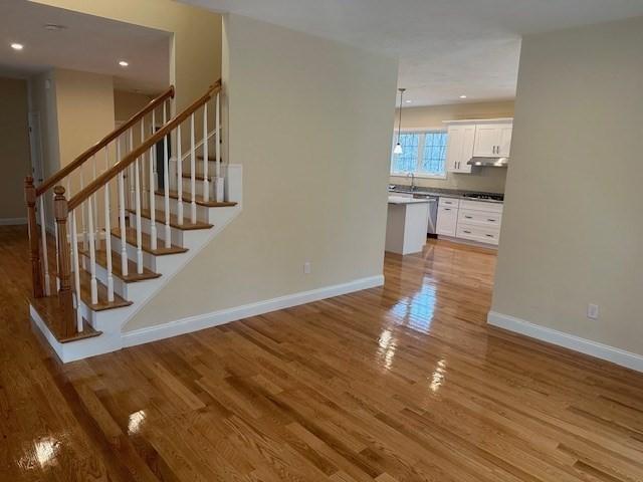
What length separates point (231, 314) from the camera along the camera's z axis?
12.4ft

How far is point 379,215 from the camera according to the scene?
194 inches

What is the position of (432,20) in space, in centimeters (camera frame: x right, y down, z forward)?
(85, -168, 326)

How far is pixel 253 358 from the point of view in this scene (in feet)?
10.2

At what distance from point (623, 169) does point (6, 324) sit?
4993 mm

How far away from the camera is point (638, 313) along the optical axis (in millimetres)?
3150

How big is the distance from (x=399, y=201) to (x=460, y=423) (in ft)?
14.6

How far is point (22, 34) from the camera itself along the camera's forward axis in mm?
4285

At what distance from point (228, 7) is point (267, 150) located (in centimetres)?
112

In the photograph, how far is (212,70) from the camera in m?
4.39

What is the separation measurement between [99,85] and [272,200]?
14.4ft

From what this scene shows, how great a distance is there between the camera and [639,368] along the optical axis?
316 centimetres

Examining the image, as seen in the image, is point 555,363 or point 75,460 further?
point 555,363

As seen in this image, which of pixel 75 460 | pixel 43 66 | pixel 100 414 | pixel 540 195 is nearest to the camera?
pixel 75 460

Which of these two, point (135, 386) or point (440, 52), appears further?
point (440, 52)

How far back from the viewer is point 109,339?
122 inches

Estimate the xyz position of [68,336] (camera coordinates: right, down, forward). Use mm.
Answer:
(-1731, 657, 2922)

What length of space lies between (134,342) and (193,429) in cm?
123

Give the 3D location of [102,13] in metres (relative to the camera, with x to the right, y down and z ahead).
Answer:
(-1.86, -1.94, 3.63)

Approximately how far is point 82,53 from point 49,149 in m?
2.38

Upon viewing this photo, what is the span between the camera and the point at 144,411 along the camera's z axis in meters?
2.42

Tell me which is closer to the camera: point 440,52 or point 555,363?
point 555,363

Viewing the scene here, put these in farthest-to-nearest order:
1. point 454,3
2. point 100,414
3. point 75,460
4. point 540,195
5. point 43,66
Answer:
point 43,66, point 540,195, point 454,3, point 100,414, point 75,460
